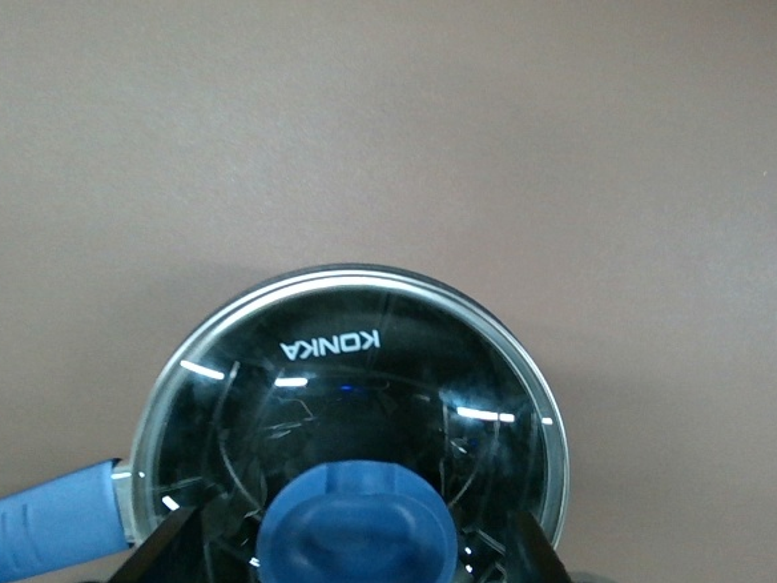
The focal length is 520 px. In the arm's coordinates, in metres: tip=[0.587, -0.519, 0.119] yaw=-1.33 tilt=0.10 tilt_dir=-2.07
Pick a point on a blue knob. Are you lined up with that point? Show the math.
Blue knob: at (359, 538)
Going straight down, the gripper lands at: (356, 520)
Error right in the picture: about 0.000 m
Error up in the picture: about -0.002 m
Picture right, in the arm's axes = (cos(yaw), sin(yaw)) = (cos(-1.33), sin(-1.33)) = (0.238, -0.971)
Picture up, in the arm's axes = (-sin(yaw), cos(yaw)) = (0.971, 0.238)
Move = error right * picture right + error up * picture up = 0.000 * (0.238, -0.971) + (-0.002) * (0.971, 0.238) = (-0.002, 0.000) m
New position = tip + move = (0.587, -0.519) + (-0.002, 0.000) = (0.585, -0.519) m
Length of the move = sqrt((-0.002)^2 + 0.000^2) = 0.002 m
Lined up (within 0.02 m)? 0.002 < 0.02, so yes
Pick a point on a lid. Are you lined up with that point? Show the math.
Lid: at (359, 386)
Going straight down, the gripper lands at: (356, 520)
Error right in the picture: about 0.003 m
Error up in the picture: about 0.036 m
Picture right, in the arm's axes = (cos(yaw), sin(yaw)) = (cos(-1.33), sin(-1.33)) = (0.238, -0.971)
Picture up, in the arm's axes = (-sin(yaw), cos(yaw)) = (0.971, 0.238)
Move = error right * picture right + error up * picture up = 0.003 * (0.238, -0.971) + 0.036 * (0.971, 0.238) = (0.036, 0.006) m
New position = tip + move = (0.587, -0.519) + (0.036, 0.006) = (0.623, -0.513) m
Length of the move = sqrt(0.036^2 + 0.006^2) = 0.036 m
Lined up (within 0.02 m)? 0.036 >= 0.02, so no
